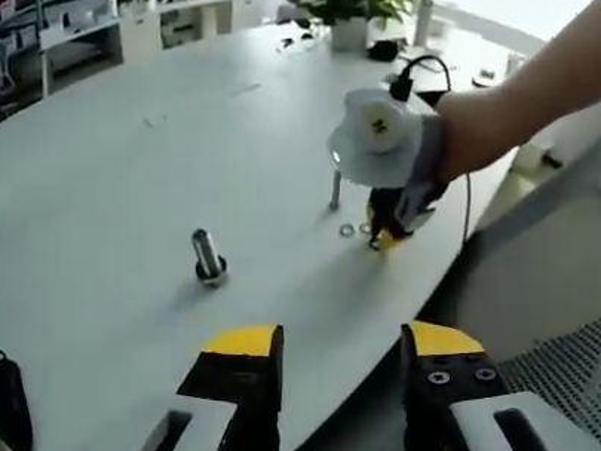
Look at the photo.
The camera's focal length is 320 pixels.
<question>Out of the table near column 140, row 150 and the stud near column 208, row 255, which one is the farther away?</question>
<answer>The table is the farther one.</answer>
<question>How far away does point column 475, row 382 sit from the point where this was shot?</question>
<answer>About 69 millimetres.</answer>
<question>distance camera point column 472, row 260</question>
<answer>Looks like 346 millimetres.</answer>
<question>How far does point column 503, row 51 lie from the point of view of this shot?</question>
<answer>Maybe 1327 millimetres.</answer>
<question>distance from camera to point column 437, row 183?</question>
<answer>Approximately 253 millimetres.</answer>
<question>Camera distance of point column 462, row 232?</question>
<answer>About 376 millimetres.</answer>
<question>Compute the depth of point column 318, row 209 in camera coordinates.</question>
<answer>Roughly 407 millimetres.</answer>
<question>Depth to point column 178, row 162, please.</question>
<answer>Looks like 480 millimetres.</answer>
